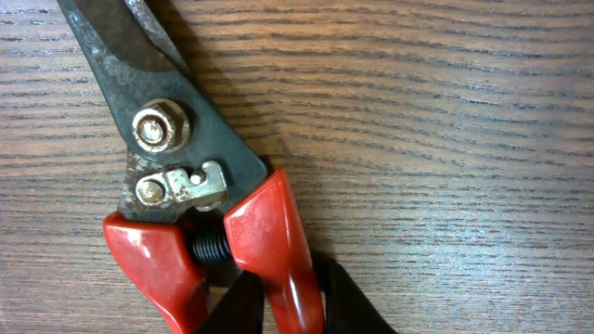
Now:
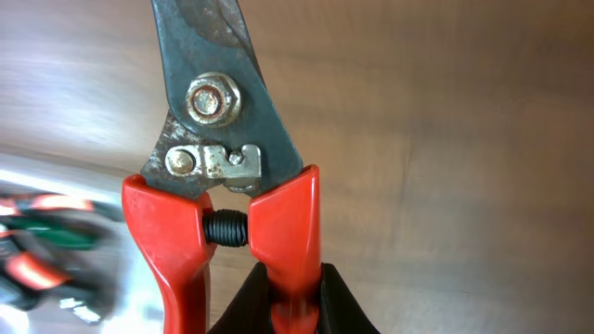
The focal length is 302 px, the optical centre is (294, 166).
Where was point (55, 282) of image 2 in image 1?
out of view
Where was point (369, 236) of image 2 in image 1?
[491, 112]
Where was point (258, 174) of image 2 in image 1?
moved
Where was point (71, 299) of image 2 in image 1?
out of view
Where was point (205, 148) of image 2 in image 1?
moved
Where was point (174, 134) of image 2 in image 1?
moved
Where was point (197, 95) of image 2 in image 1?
moved
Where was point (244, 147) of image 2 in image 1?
moved
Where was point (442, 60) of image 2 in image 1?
out of view
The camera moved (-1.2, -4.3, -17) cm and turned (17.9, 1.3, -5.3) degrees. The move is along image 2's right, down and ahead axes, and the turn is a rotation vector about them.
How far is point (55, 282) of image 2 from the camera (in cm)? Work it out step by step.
Match in image 1: out of view, so can't triangulate
Estimated depth ≈ 22.7 cm
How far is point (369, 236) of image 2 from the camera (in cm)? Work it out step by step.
Match in image 1: (491, 112)
Lens distortion: small
Without the rotation = (491, 112) rotated by (-17.9, -1.3, 5.3) degrees = (482, 225)
Disparity in x = 482 − 369 = 113 px
Pixels from centre = 482 − 294 = 188 px
Depth = (focal length × move right − pixels from centre × move ahead) / disparity = (302 × (-1.2) − 188 × (-17)) / 113 = (-362.4 − (-3196)) / 113 = 2833.6 / 113 = 25.1 cm
